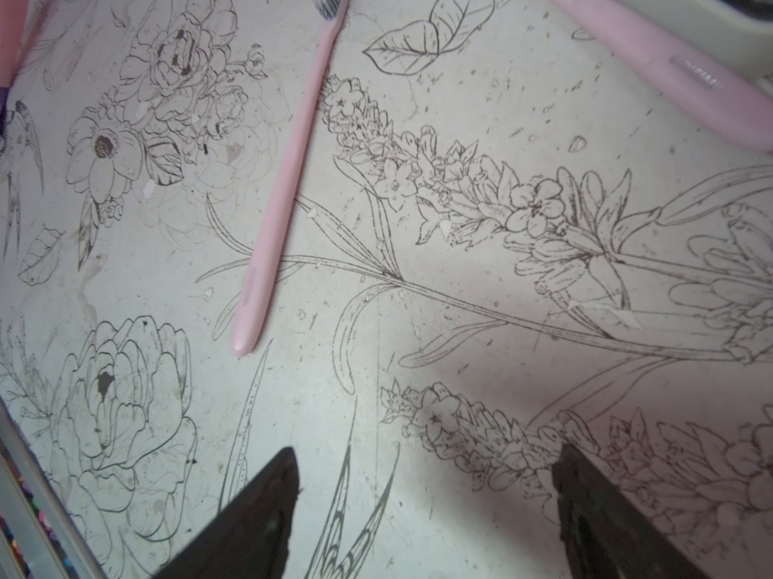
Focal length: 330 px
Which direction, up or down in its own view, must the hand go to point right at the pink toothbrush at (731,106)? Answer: up
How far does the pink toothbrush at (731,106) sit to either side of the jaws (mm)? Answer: right 101 mm
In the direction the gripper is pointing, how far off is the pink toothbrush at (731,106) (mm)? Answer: roughly 61 mm
